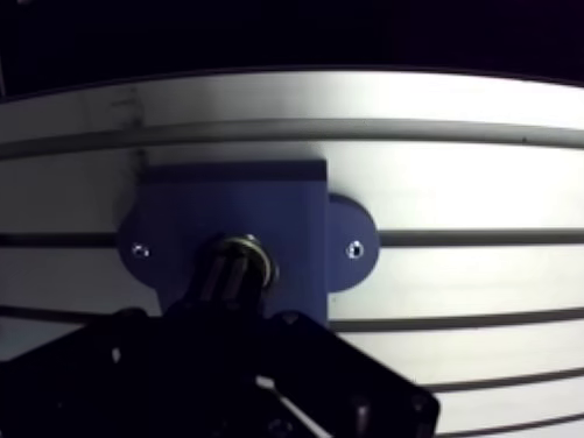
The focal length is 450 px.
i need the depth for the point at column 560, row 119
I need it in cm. 16.7 cm.
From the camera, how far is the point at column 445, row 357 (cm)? 22.6 cm.
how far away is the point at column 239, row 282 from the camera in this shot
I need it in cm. 15.4 cm.
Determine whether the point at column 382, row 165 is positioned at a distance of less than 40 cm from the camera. Yes.
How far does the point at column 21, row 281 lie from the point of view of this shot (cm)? 22.3 cm.
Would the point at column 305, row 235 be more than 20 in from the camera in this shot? No.
